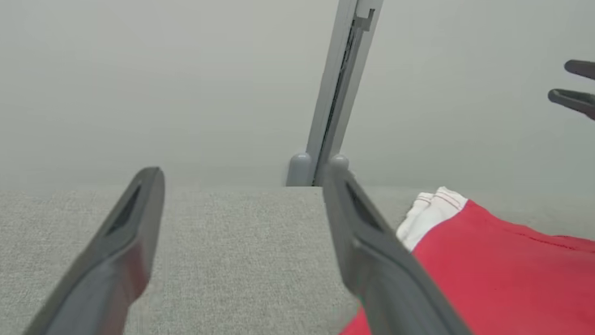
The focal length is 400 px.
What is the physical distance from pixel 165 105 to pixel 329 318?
0.484 metres

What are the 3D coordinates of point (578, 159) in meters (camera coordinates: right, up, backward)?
(0.601, 0.018, -0.908)

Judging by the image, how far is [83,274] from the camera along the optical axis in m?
0.067

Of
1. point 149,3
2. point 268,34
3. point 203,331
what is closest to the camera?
point 203,331

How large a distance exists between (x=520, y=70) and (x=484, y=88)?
0.230ft

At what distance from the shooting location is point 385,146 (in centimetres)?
77.8

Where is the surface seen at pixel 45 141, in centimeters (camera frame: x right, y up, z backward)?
(-41.5, 4.2, -60.9)

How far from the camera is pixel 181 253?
283 mm

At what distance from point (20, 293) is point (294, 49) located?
1.690 feet

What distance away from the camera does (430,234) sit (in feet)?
1.115

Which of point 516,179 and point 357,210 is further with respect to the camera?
point 516,179

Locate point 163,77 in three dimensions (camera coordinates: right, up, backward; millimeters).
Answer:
(-212, 142, -604)

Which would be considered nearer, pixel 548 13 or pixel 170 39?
pixel 170 39

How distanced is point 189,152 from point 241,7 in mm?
261

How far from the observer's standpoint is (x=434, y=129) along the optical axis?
0.782 meters

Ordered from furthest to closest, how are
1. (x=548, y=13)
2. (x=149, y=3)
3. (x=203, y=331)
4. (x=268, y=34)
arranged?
(x=548, y=13), (x=268, y=34), (x=149, y=3), (x=203, y=331)

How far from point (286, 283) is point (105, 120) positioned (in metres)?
0.485

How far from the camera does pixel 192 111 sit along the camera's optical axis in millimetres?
647

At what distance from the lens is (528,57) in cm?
74.2

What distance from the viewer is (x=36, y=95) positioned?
56.8 centimetres

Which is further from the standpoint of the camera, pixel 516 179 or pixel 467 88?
pixel 516 179

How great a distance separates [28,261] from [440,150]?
0.734 meters

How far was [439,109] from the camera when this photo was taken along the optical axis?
0.762 meters
